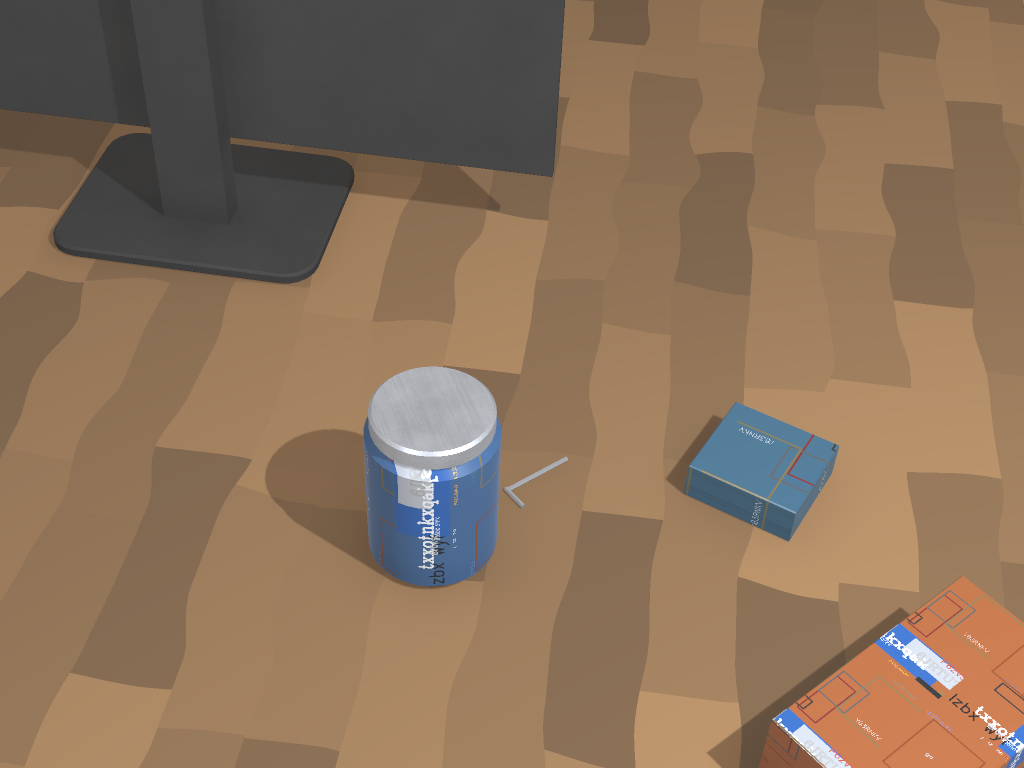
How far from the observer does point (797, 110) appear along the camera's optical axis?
54.01 inches

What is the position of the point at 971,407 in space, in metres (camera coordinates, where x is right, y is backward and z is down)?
(0.341, -1.083, 0.017)

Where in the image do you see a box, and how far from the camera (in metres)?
(761, 470), 0.987 metres

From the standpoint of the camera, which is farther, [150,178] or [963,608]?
[150,178]

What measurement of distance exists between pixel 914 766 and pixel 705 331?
436 millimetres

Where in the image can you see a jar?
(432,475)

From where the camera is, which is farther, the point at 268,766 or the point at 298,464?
the point at 298,464

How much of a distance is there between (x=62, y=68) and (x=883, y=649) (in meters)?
0.762

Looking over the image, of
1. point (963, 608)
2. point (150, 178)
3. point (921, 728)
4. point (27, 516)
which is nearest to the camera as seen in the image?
point (921, 728)

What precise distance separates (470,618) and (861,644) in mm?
248

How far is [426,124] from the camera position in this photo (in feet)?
3.708

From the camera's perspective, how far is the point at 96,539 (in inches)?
37.82

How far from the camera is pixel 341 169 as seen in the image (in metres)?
1.259

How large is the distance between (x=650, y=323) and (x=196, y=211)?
38.2 cm

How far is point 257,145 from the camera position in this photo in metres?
1.298

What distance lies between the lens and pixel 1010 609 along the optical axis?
0.945 metres

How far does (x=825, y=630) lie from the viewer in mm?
927

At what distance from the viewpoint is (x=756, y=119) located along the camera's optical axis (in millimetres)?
1358

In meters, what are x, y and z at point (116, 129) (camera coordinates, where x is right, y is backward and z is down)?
(-0.355, -1.309, -0.229)
